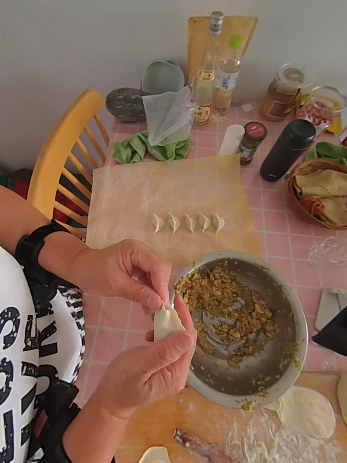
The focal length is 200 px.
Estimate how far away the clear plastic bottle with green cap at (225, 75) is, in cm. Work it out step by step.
Edge pixels: (234, 35), (219, 116)
Real size ≈ 25.4 cm
Size in the image = sqrt((234 - 219)^2 + (116 - 35)^2) = 82 px
Depth = focal length * real size / size in the image = 200 * 25.4 / 82 = 62.0 cm
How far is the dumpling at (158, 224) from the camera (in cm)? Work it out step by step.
Edge pixels: (153, 213), (157, 232)
Real size ≈ 5.1 cm
Size in the image = sqrt((157 - 153)^2 + (232 - 213)^2) = 19 px
Depth = focal length * real size / size in the image = 200 * 5.1 / 19 = 53.7 cm
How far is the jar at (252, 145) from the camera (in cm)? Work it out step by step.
Edge pixels: (264, 125), (240, 164)
Real size ≈ 13.6 cm
Size in the image = sqrt((264 - 240)^2 + (164 - 125)^2) = 46 px
Depth = focal length * real size / size in the image = 200 * 13.6 / 46 = 59.1 cm
